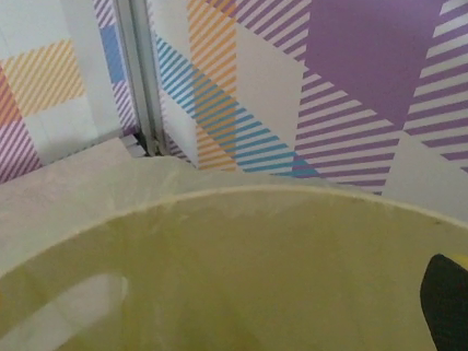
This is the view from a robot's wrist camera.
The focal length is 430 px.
(1) Would the tool's pointing direction hit within 2 inches of the pale yellow bin at <219, 195>? Yes or no?
Solution: yes
(2) distance camera the pale yellow bin at <219, 195>
(in inches)
Solution: roughly 6.4 inches
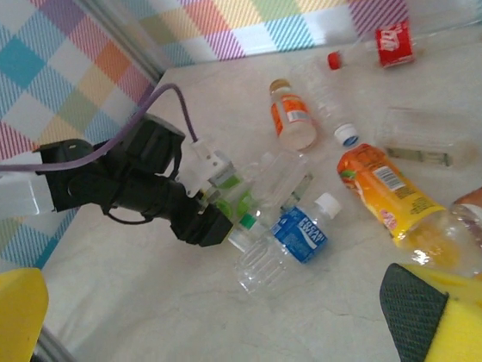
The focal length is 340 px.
(3) distance camera the blue-label bottle at <303, 227>
(in inches)
Solution: roughly 16.3 inches
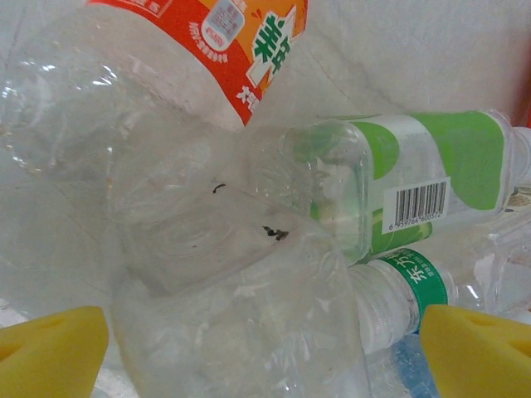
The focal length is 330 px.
(4) distance camera the green-labelled bottle at <415, 174>
(in inches)
Solution: roughly 4.7 inches
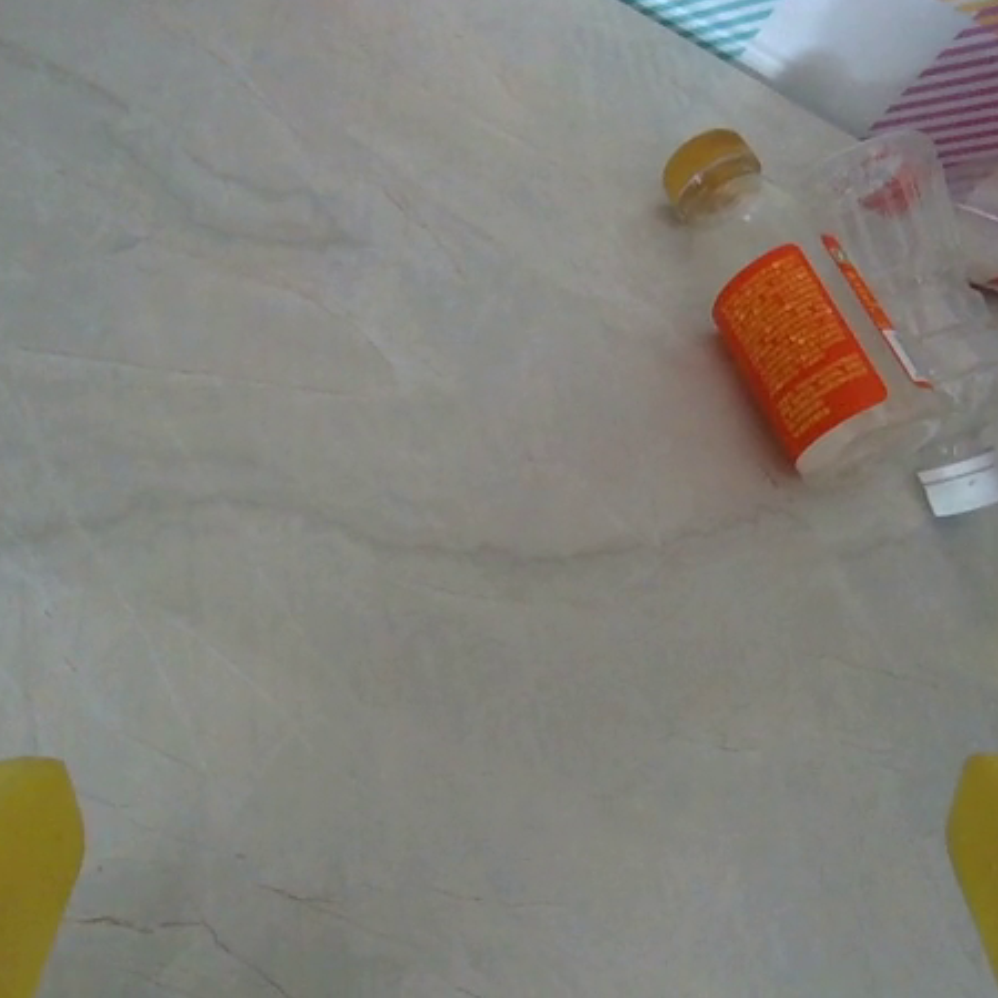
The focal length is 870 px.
(5) distance camera the orange label
(in inches)
Solution: roughly 12.9 inches
